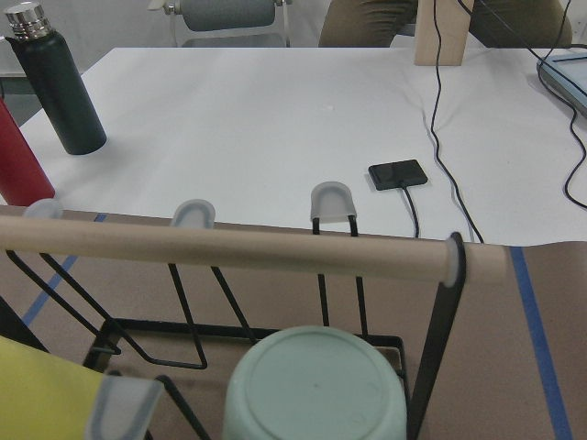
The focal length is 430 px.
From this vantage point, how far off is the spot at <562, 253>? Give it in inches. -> 14.2 in
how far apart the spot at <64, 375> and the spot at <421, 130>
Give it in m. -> 0.643 m
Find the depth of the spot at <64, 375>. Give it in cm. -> 18.1 cm
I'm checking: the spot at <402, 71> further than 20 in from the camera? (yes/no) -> yes
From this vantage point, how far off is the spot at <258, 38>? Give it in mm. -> 1861 mm
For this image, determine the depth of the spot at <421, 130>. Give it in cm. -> 70.2 cm
